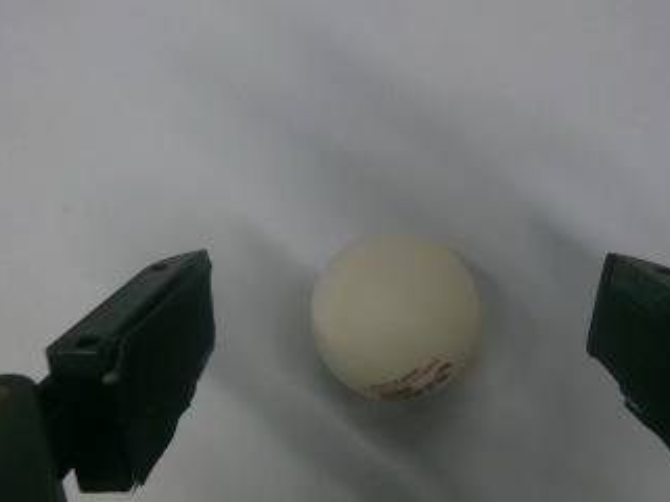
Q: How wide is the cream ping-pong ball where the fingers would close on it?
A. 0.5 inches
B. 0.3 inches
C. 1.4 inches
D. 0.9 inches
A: C
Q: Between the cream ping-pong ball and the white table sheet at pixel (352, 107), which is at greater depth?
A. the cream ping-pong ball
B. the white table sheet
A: B
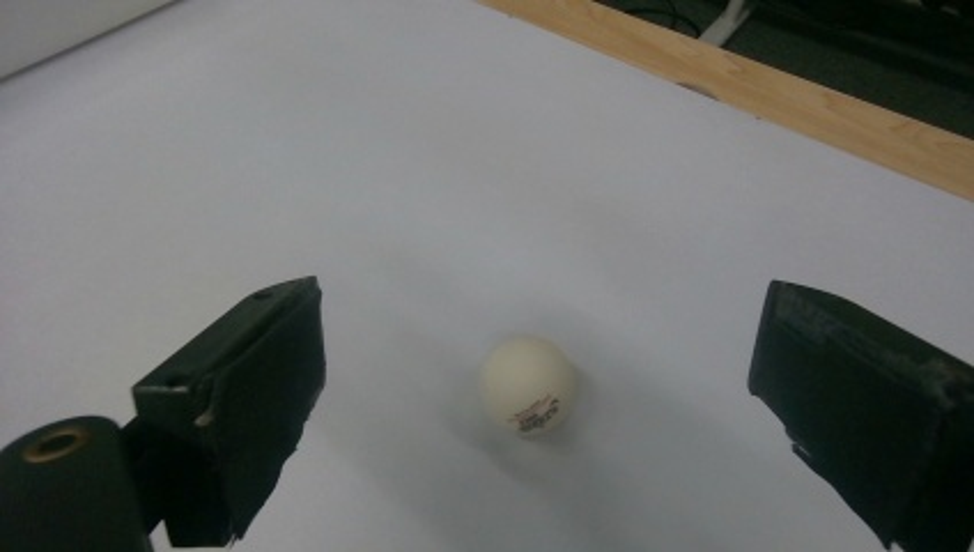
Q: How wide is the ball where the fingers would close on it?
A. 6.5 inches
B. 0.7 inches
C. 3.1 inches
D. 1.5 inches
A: D
